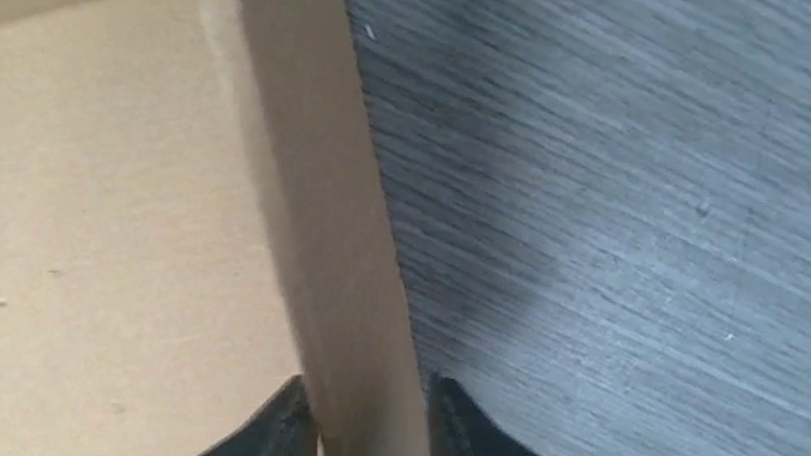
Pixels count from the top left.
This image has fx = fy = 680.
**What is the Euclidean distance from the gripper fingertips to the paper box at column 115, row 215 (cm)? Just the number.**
8.3

